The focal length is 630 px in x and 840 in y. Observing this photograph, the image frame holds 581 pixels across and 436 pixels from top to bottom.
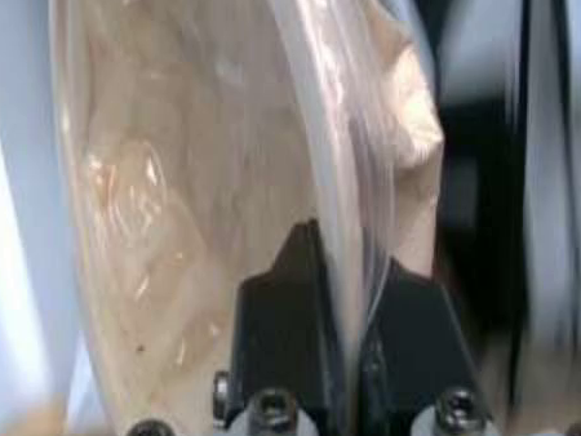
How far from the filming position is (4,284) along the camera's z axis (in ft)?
1.986

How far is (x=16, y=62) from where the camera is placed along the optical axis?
0.641 m

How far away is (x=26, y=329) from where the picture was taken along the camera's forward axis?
0.620 meters

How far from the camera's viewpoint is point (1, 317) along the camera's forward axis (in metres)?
0.602

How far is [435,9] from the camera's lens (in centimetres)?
104.1
